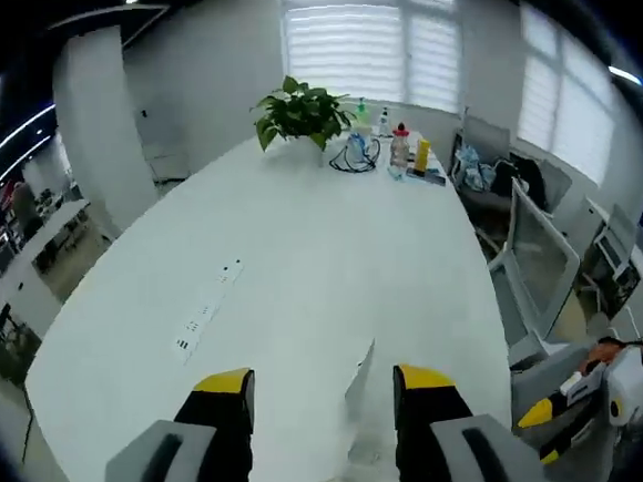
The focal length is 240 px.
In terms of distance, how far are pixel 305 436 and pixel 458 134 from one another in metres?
2.269

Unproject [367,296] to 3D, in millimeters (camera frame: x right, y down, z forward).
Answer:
(85, 102, 420)

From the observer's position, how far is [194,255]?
1.736ft

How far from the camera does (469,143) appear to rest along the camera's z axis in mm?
1426

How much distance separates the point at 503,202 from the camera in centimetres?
124.3

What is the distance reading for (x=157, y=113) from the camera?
6.971ft

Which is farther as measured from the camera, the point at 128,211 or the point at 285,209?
the point at 128,211

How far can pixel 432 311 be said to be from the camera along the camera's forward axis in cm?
38.3

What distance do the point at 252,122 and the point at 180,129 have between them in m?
1.019

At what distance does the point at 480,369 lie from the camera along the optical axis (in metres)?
0.280

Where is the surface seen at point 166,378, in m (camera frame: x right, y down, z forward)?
(-0.265, 0.225, 0.281)

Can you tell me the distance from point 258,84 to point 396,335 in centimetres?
248.3

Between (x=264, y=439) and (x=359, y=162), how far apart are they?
93.5 cm

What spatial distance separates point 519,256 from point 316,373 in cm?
84.7

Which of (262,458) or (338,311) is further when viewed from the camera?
(338,311)

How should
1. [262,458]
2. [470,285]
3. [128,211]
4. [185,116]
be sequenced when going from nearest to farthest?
[262,458] → [470,285] → [128,211] → [185,116]

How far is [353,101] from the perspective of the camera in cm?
193.6

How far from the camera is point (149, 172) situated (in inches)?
83.20

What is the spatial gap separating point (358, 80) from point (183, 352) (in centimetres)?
232.5

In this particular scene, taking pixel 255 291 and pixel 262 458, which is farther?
pixel 255 291

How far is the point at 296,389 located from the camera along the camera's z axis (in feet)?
0.944

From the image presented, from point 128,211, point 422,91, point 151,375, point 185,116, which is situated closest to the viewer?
point 151,375

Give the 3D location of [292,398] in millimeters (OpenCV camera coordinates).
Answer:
(-42, 221, 276)
